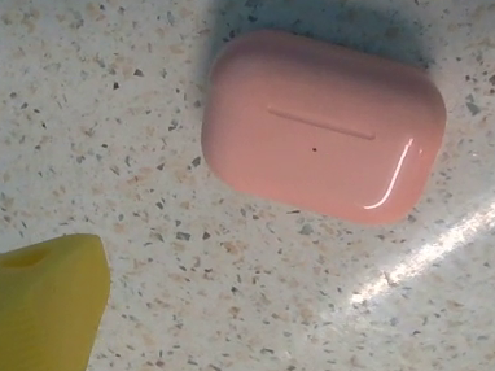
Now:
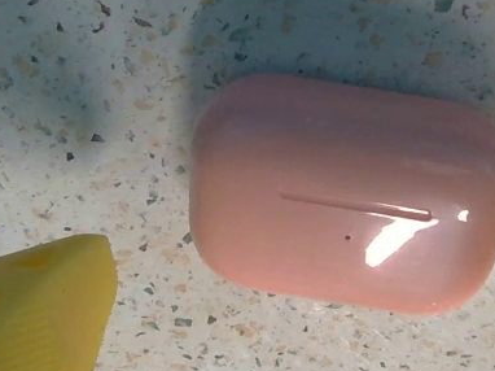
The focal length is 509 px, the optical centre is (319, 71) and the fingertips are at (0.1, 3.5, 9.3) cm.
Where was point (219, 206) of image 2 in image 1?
[224, 118]
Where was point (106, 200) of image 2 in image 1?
[138, 124]
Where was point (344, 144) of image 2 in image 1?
[319, 79]
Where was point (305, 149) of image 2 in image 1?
[290, 80]
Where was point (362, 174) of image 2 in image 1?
[329, 102]
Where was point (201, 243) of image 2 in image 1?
[207, 151]
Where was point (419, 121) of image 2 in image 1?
[374, 70]
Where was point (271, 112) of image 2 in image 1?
[269, 52]
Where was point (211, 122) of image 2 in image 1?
[226, 58]
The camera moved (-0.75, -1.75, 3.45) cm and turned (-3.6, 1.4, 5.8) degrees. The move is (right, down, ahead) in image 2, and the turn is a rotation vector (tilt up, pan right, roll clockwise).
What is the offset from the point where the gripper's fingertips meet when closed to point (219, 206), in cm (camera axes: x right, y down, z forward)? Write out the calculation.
Same point in image 1: (224, 118)
Lens distortion: small
With the camera's turn undone = (224, 118) rotated by (3.6, -1.4, -5.8) degrees = (215, 96)
Disparity in y = 96 - 206 = -110 px
Pixels from centre = 96 - 71 = 25 px
Depth = (focal length · move down - pixels from centre · move ahead) / disparity = (509 · (-1.75) - 25 · 3.45) / (-110) = (-890.75 - 86.25) / (-110) = -977 / (-110) = 8.9 cm
Right of the camera = (x - centre x) · depth / focal length = (219 - 319) · 8.9 / 509 = -1.7 cm
Down from the camera = (y - centre y) · depth / focal length = (206 - 71) · 8.9 / 509 = 2.4 cm
Offset = (right, down, depth) - fingertips = (-1.7, 2.4, 8.9) - (0.1, 3.5, 9.3) = (-1.8, -1.1, -0.4) cm
If I closed now, would that point be between the fingertips? maybe
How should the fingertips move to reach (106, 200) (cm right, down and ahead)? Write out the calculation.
Same point in image 1: (138, 124)
Lens distortion: small
With the camera's turn undone = (138, 124) rotated by (3.6, -1.4, -5.8) degrees = (130, 111)
Disparity in y = 111 - 200 = -89 px
Pixels from centre = 111 - 71 = 40 px
Depth = (focal length · move down - pixels from centre · move ahead) / disparity = (509 · (-1.75) - 40 · 3.45) / (-89) = (-890.75 - 138) / (-89) = -1028.75 / (-89) = 11.6 cm
Right of the camera = (x - centre x) · depth / focal length = (106 - 319) · 11.6 / 509 = -4.9 cm
Down from the camera = (y - centre y) · depth / focal length = (200 - 71) · 11.6 / 509 = 2.9 cm
Offset = (right, down, depth) - fingertips = (-4.9, 2.9, 11.6) - (0.1, 3.5, 9.3) = (-5.0, -0.6, 2.3) cm
If I closed now, would that point be between the fingertips? no
